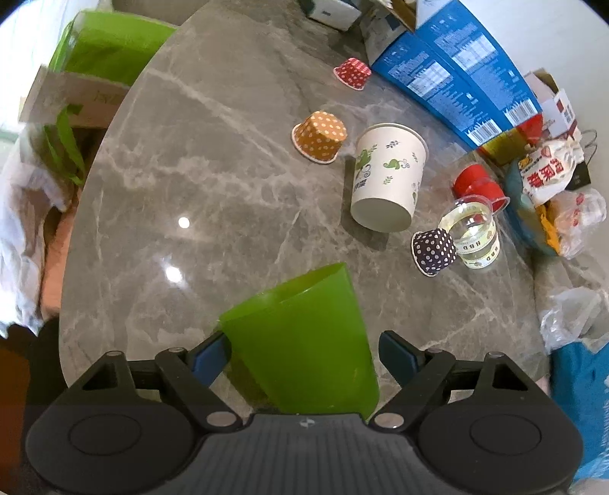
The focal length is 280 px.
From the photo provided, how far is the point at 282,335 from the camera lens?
11.3 centimetres

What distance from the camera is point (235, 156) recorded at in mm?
207

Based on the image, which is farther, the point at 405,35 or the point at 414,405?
the point at 405,35

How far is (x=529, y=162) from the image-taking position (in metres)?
0.423

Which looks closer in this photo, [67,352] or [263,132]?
[67,352]

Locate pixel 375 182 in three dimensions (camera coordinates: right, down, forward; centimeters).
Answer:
(5.5, -6.8, 21.1)

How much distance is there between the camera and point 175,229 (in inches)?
6.67

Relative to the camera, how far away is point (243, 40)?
0.260 m

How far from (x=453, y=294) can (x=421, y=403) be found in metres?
0.271

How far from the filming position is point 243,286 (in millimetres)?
182

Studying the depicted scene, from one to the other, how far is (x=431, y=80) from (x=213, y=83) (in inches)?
14.91

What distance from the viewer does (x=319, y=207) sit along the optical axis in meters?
0.233

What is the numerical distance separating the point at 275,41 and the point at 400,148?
24.9 centimetres

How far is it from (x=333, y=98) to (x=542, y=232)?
0.484 metres

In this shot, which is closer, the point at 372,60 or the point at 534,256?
the point at 372,60

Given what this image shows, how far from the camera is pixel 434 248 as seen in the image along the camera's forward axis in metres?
0.259

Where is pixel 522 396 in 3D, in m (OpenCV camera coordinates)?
(0.061, 0.036, 0.056)

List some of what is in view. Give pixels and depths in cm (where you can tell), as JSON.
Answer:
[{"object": "white leaf-print paper cup", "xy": [386, 179], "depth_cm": 20.9}, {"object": "grey marble table", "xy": [213, 183], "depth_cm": 19.2}, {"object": "clear jar", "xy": [472, 236]}, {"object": "green plastic cup", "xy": [305, 339], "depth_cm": 11.4}]
